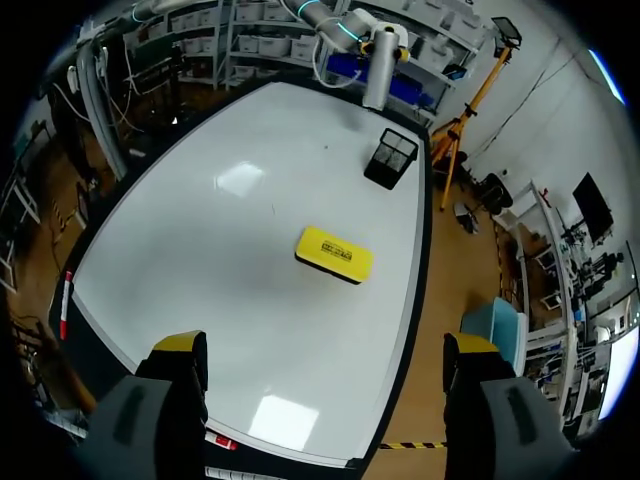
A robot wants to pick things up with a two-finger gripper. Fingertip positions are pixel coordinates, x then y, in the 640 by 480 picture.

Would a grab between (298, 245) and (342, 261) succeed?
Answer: No

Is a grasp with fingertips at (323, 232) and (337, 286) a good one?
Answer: Yes

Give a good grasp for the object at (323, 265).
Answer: [[329, 288], [351, 240]]

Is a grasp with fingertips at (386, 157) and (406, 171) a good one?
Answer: No

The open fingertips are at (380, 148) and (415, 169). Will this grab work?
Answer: No

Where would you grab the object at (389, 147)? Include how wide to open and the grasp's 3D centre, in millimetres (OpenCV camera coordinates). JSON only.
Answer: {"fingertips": [[372, 150], [409, 171]], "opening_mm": 84, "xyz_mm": [129, -165, 378]}

